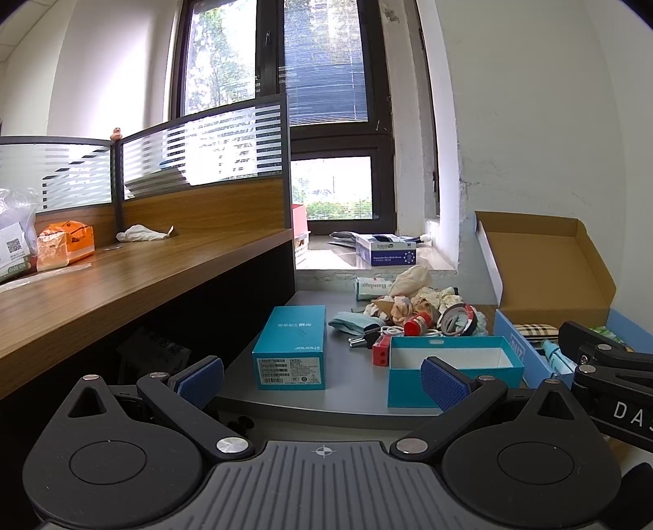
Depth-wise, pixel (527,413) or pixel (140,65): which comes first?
Pixel (527,413).
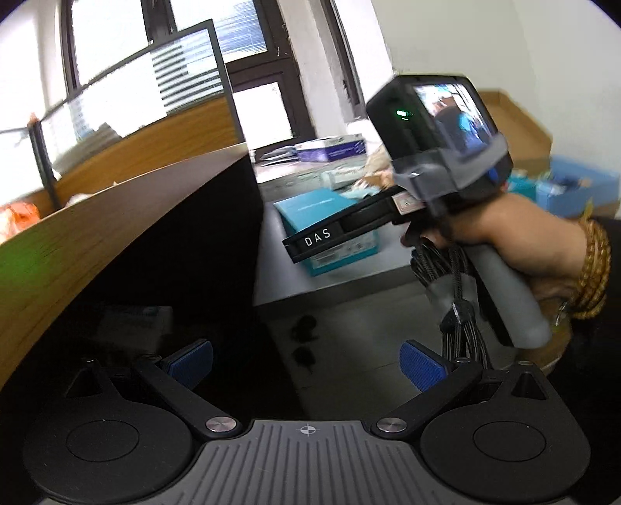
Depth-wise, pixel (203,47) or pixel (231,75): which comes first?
Pixel (203,47).
